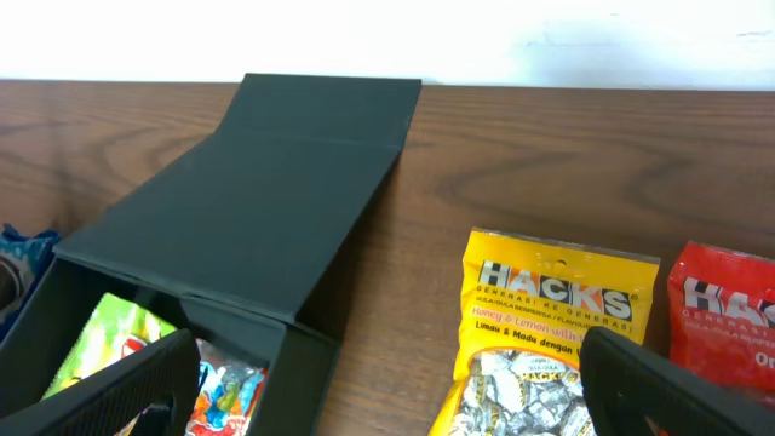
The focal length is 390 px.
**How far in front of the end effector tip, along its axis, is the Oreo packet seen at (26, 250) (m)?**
0.233

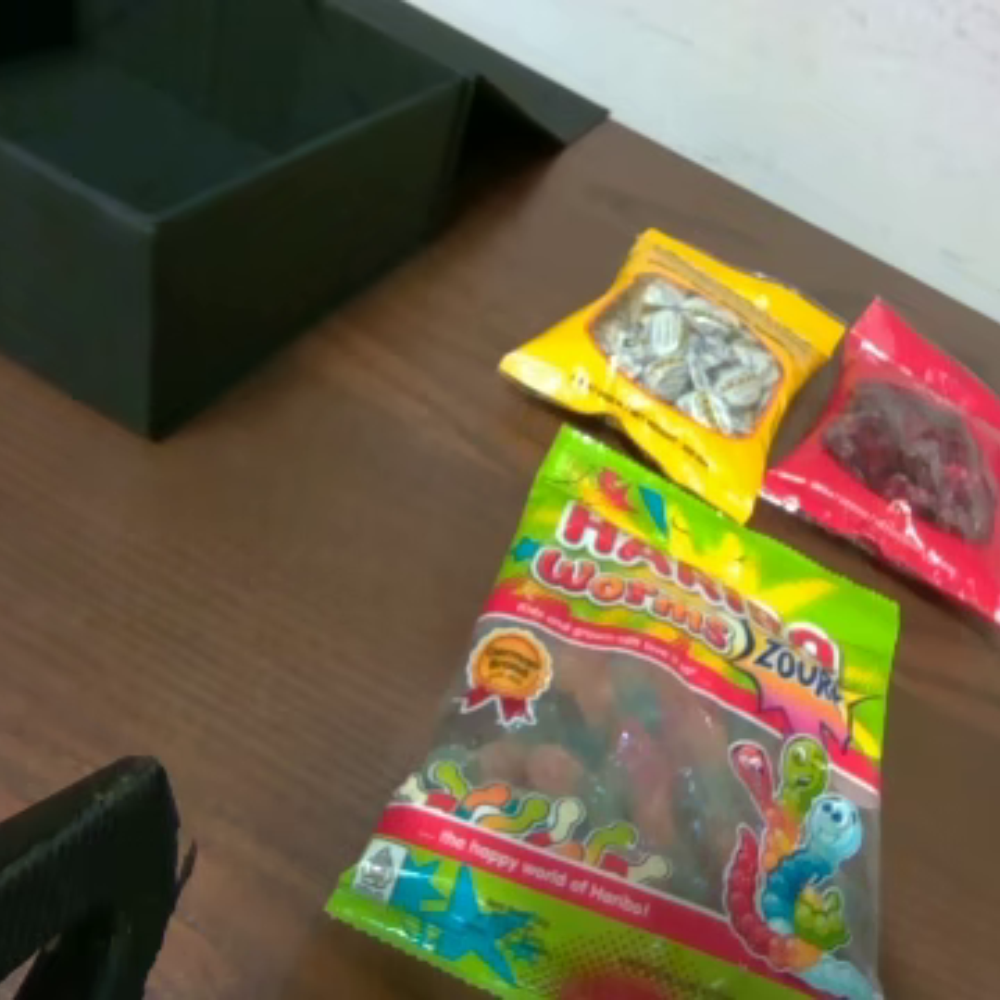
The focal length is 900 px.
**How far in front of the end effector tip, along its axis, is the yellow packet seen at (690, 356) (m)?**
0.296

